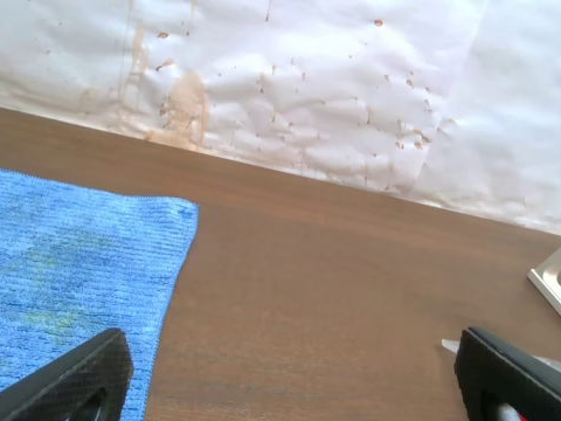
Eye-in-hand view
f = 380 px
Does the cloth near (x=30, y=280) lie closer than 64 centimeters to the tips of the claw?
Yes

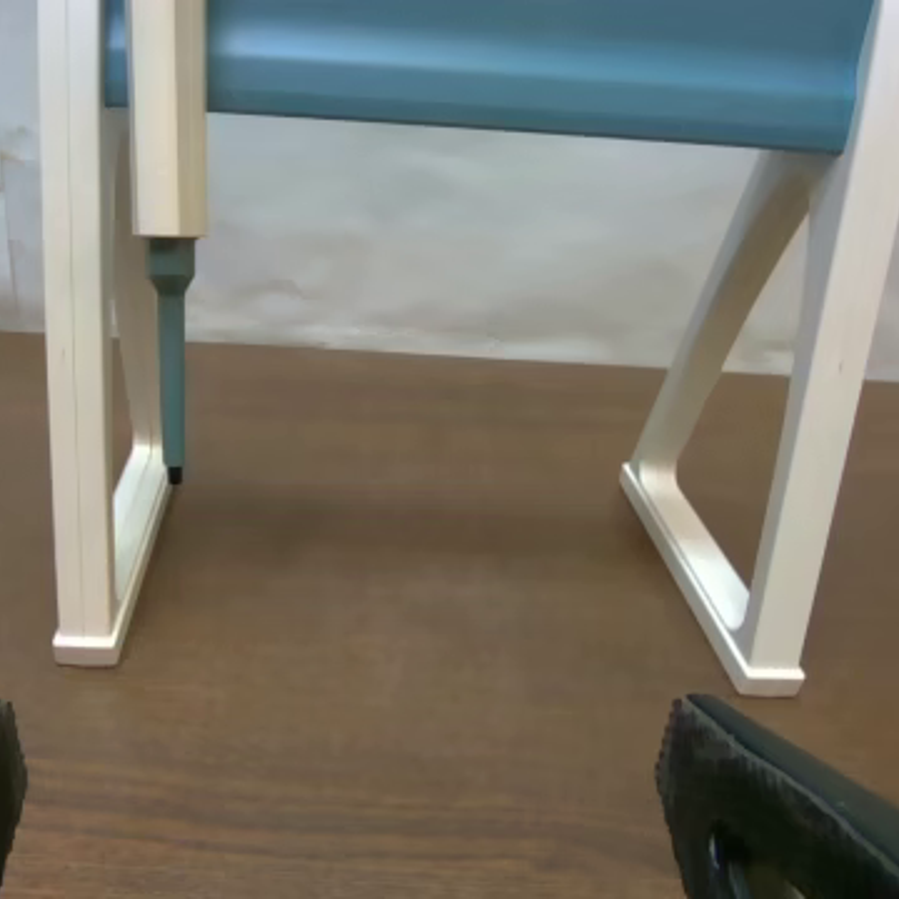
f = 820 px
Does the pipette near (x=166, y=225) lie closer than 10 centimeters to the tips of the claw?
No

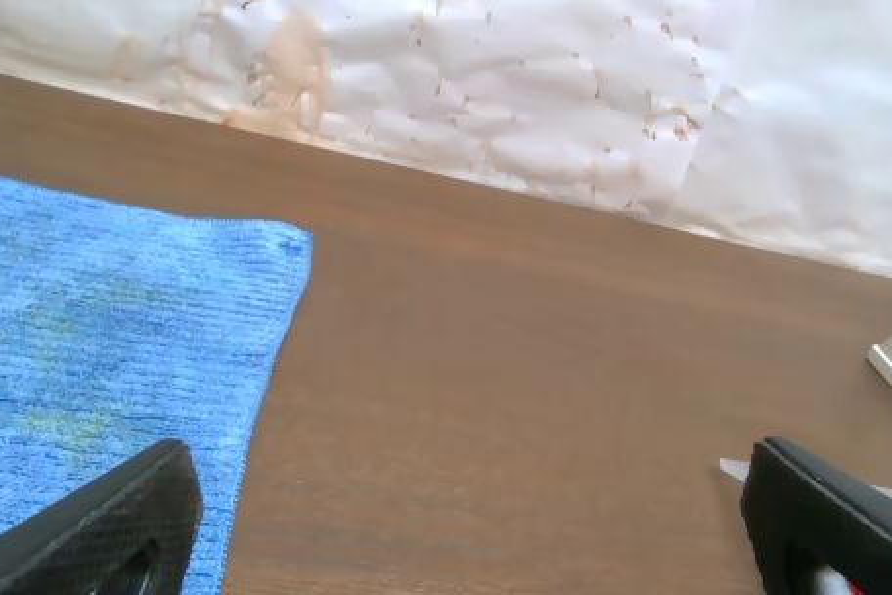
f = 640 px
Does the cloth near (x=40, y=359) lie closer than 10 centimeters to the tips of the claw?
No

